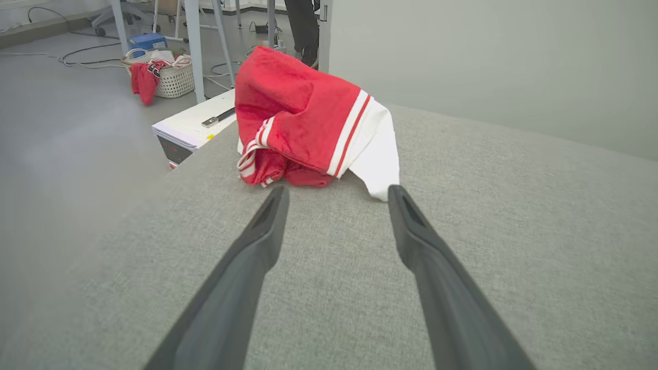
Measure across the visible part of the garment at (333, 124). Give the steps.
Physical span ~ 17.4 cm
Endpoints: (236, 113), (393, 131)
Span in the image = sqrt((393 - 236)**2 + (131 - 113)**2) = 158 px
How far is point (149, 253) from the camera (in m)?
0.206
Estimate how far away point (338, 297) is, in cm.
17.9
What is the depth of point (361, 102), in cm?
23.9
